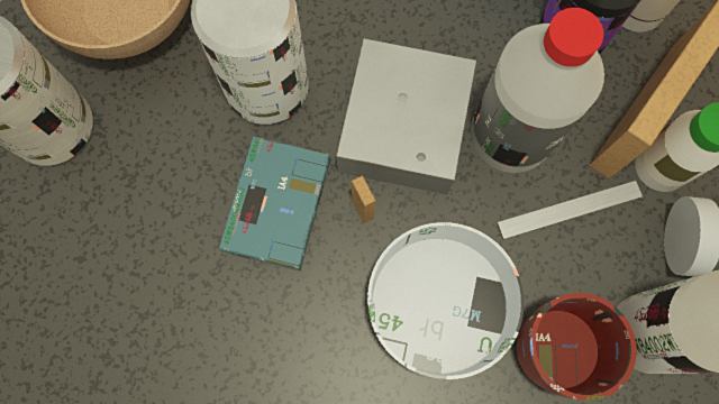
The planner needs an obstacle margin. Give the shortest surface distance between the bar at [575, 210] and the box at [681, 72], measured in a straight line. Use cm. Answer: 0.8 centimetres
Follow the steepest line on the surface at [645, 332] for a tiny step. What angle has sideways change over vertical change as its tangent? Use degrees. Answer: 0°
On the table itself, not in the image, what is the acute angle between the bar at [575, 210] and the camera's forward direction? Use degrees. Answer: 72°
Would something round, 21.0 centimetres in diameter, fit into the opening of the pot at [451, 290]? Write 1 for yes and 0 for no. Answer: 0
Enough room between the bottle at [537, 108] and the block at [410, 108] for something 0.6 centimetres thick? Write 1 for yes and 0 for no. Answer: 1
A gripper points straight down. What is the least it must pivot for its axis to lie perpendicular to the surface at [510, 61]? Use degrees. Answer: 59°
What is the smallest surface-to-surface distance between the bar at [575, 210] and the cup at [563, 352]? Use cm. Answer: 5.7 centimetres
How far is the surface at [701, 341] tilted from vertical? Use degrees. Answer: 26°
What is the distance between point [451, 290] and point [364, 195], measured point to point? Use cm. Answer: 9.8 centimetres
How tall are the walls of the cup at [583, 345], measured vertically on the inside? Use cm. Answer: 5.2 centimetres
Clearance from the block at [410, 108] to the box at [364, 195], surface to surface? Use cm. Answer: 1.4 centimetres
